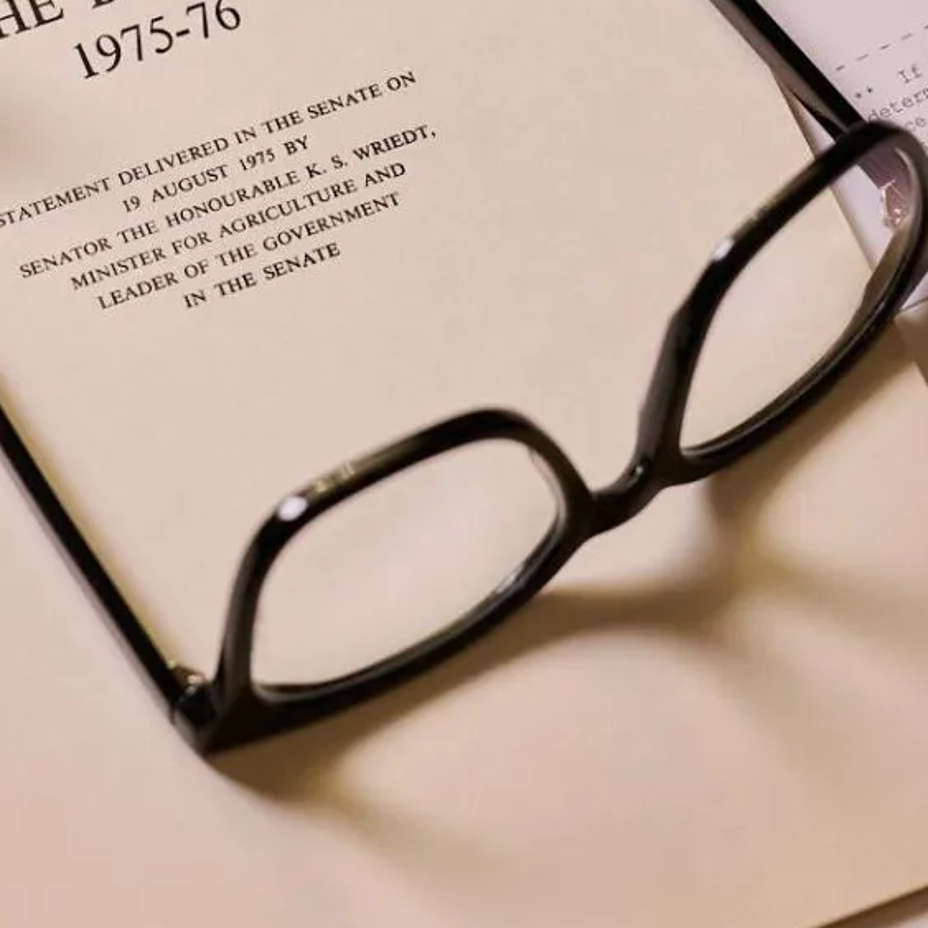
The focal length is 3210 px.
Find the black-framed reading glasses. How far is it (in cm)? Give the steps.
Position in the image: (482, 464)
Opposite edges: (116, 630), (849, 106)
Apparent span = √((849 - 116)² + (630 - 106)²) = 901 px
Real span ≈ 13.6 cm
Depth = focal length × real span / apparent span = 3210 × 13.6 / 901 = 48.5 cm
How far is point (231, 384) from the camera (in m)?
0.495
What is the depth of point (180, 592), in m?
0.480
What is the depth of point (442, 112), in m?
0.516
